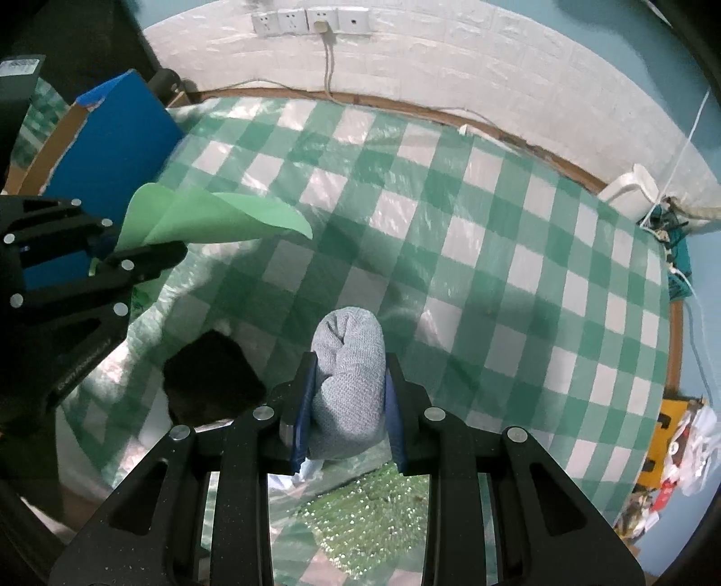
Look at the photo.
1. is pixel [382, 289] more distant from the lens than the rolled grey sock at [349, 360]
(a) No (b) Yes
b
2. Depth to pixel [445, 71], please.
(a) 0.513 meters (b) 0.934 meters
a
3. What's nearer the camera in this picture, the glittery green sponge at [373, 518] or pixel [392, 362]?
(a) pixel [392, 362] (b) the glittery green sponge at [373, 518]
a
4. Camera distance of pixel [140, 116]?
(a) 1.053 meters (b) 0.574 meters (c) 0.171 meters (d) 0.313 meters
c
